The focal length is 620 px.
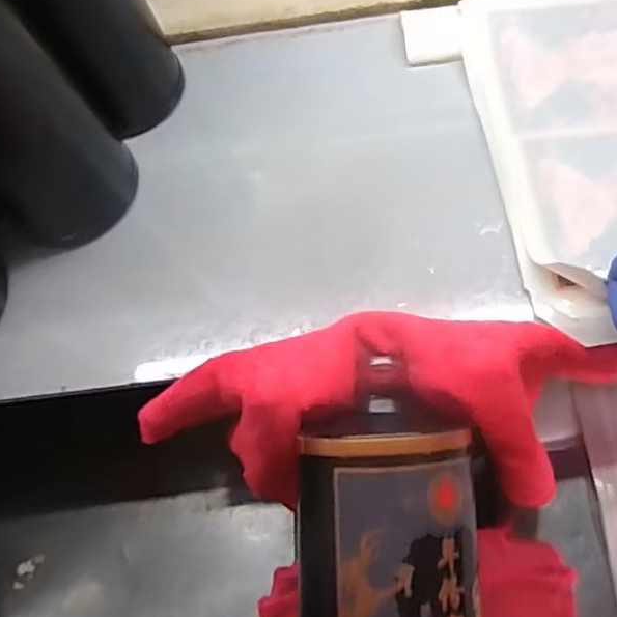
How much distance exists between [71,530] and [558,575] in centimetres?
30.5

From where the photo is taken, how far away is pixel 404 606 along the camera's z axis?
0.255 metres

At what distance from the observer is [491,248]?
332mm

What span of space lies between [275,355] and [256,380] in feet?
0.046

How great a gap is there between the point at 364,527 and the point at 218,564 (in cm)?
18.6

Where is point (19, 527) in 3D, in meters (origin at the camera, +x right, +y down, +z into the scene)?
(-0.180, 0.135, 0.453)

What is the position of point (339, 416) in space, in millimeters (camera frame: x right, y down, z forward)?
(17, 48, 301)

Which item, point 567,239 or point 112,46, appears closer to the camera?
point 567,239

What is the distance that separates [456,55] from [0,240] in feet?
0.974

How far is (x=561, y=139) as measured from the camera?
1.128 ft

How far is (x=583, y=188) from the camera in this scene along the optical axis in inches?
13.06

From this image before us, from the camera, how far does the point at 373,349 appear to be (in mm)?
307

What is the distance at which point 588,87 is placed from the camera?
355mm

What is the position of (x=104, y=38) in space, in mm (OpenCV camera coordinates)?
(-115, -156, 354)

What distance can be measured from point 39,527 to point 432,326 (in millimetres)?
306

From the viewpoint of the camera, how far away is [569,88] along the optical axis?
35.6cm

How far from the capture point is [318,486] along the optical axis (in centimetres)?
27.9

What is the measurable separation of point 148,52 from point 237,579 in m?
0.328

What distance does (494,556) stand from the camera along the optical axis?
343 mm
